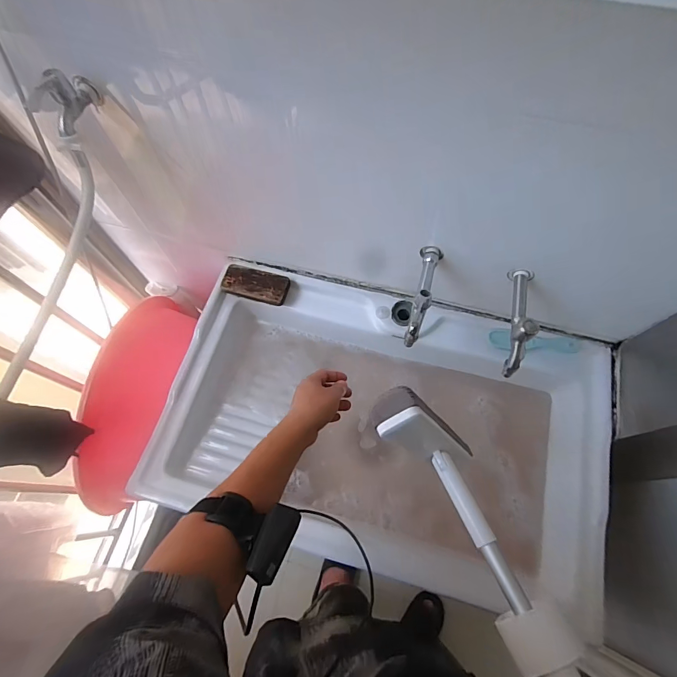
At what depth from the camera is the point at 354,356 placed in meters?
0.880

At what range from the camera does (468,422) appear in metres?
0.802

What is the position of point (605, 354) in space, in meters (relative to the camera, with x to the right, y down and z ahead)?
(0.526, 0.031, 0.751)

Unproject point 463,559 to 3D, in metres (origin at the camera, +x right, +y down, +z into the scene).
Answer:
(0.216, 0.382, 0.661)

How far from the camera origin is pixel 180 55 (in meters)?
0.673

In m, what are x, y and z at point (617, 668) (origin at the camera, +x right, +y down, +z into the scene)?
(0.567, 0.670, 0.776)

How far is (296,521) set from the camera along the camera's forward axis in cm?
40.6

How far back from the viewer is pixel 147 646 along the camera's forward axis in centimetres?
25.1

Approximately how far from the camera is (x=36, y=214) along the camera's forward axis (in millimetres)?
694

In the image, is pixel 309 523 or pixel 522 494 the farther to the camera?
pixel 522 494

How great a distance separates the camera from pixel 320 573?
1252 mm

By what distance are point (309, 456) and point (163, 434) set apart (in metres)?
0.286

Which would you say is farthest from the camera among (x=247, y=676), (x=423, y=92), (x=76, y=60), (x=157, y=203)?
(x=157, y=203)

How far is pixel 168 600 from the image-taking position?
0.309 meters

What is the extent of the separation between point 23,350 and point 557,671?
0.772 m

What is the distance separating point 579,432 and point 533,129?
1.834ft

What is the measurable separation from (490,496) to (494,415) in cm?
16.4

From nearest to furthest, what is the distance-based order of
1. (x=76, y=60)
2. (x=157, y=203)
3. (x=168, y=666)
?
(x=168, y=666) < (x=76, y=60) < (x=157, y=203)

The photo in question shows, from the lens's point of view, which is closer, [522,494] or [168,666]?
[168,666]

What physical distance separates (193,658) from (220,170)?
79.2 centimetres

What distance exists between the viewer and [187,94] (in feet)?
2.343

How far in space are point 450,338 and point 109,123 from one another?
797 mm

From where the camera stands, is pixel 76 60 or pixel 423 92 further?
pixel 423 92
